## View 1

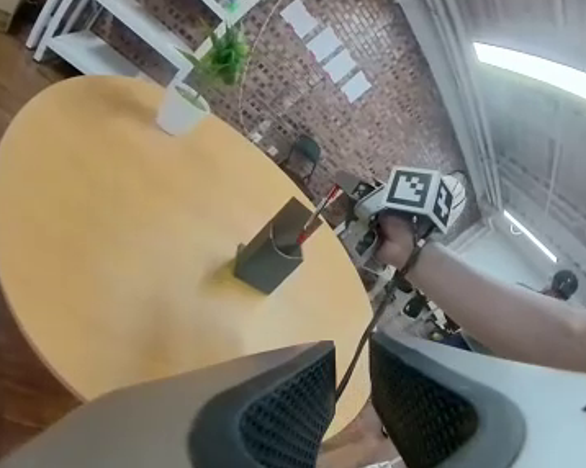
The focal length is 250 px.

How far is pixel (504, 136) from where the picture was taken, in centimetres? Approximately 239.1 cm
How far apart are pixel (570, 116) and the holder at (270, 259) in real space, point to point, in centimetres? Approximately 274.7 cm
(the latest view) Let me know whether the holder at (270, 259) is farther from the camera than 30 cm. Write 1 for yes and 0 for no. 1
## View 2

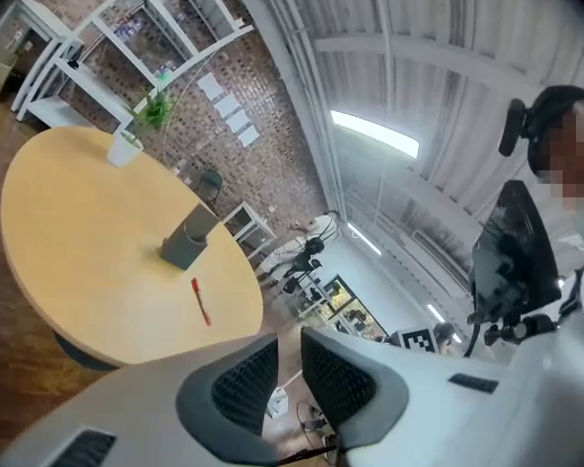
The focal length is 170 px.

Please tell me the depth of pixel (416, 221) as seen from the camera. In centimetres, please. Approximately 267.7 cm
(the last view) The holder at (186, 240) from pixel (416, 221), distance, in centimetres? Approximately 338.2 cm
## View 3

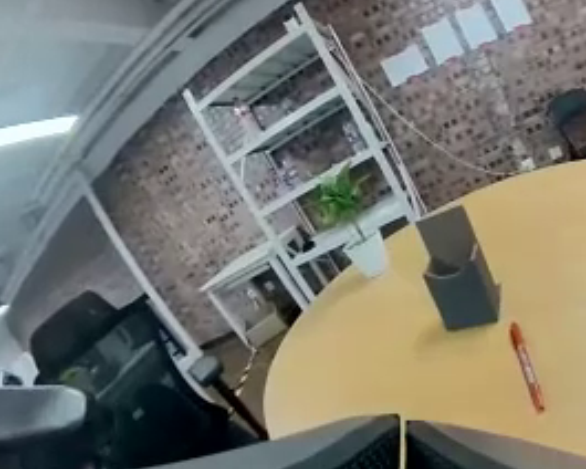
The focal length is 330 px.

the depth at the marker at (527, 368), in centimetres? Approximately 28.0 cm
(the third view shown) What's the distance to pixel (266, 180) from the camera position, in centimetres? Approximately 293.5 cm
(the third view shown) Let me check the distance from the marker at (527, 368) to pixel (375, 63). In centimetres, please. Approximately 244.1 cm
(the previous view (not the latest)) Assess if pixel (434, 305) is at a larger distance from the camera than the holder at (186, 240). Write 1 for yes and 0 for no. 1
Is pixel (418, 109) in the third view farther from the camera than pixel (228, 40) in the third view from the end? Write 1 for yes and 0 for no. 1
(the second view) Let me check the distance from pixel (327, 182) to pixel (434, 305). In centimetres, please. Approximately 421.0 cm
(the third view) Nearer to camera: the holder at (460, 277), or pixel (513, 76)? The holder at (460, 277)
